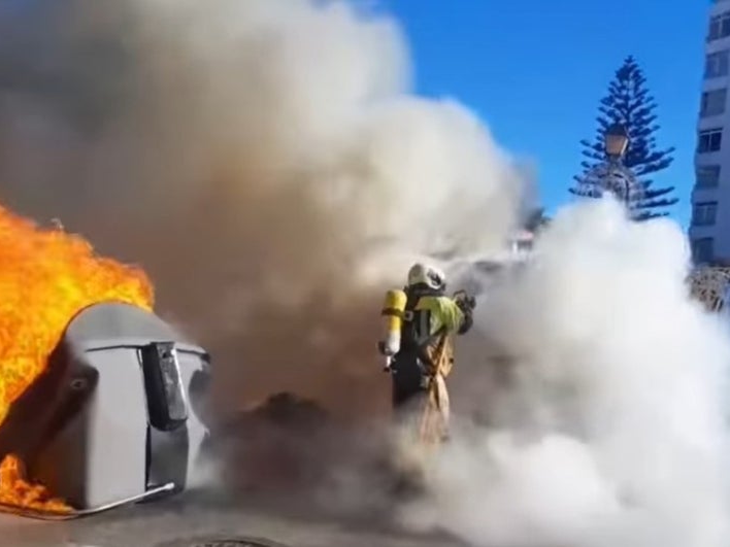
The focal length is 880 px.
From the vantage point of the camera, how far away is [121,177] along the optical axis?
305 inches

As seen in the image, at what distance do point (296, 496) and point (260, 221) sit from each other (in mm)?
2892

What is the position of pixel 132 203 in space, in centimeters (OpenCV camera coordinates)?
(-206, -62, 777)

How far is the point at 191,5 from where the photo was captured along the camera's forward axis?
7.69 meters

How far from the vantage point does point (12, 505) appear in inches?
180

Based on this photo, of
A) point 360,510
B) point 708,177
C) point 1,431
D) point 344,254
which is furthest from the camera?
point 708,177

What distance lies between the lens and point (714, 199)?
11.5 m

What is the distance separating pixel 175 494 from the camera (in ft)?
16.8

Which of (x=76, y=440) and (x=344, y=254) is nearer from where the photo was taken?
(x=76, y=440)

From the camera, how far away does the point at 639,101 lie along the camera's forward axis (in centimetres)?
1767

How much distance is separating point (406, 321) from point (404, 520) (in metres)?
1.35

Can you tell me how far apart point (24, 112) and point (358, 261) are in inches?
124

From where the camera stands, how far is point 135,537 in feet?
14.7

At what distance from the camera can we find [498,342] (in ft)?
20.1

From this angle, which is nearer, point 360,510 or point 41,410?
point 41,410

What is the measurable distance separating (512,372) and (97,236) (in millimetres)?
3906

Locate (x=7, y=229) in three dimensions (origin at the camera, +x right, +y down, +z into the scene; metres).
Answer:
(-2.24, -0.28, 5.52)

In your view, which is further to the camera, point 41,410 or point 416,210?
point 416,210

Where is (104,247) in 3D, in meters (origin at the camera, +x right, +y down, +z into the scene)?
(-2.28, -0.23, 7.68)

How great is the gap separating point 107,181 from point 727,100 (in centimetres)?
659

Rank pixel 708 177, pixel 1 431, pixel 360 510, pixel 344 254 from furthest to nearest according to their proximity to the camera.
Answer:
1. pixel 708 177
2. pixel 344 254
3. pixel 360 510
4. pixel 1 431

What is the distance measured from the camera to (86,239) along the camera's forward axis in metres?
7.53

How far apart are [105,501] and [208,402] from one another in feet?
4.31
